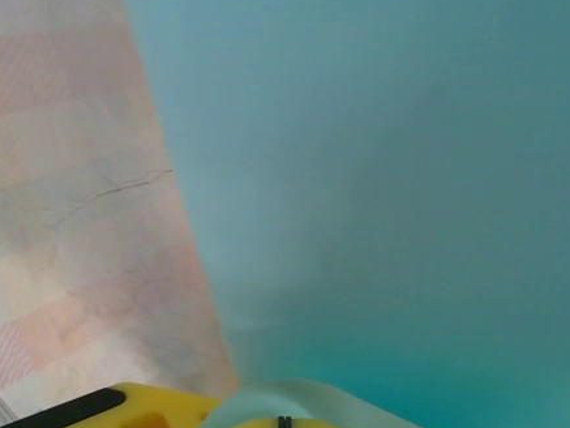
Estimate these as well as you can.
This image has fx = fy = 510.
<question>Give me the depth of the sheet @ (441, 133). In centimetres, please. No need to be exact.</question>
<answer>About 7cm from the camera.</answer>
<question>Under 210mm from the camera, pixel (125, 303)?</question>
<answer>yes</answer>
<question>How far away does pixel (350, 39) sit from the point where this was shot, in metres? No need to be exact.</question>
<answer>Roughly 0.07m.</answer>
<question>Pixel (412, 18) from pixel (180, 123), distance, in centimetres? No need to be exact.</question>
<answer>It's about 6cm.</answer>
